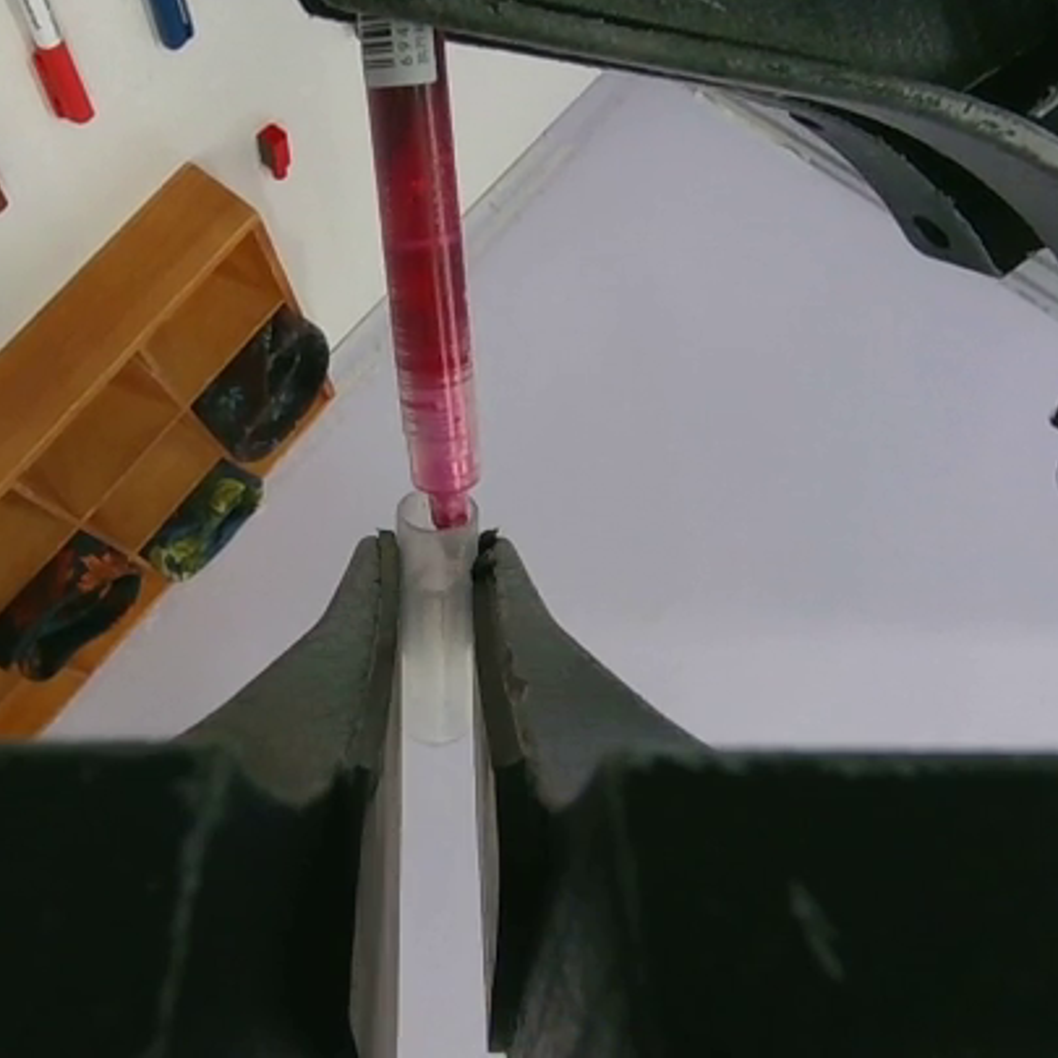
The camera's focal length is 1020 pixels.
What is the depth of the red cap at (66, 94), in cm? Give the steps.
True size ≈ 3.1 cm
Edges: (48, 50), (78, 120)
Size in pixels = √((78 - 48)² + (120 - 50)²) = 76 px
Depth = focal length · true size / size in pixels = 1020 · 3.1 / 76 = 41.6 cm
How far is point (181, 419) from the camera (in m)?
0.604
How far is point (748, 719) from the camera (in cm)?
75.0
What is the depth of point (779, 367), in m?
0.858
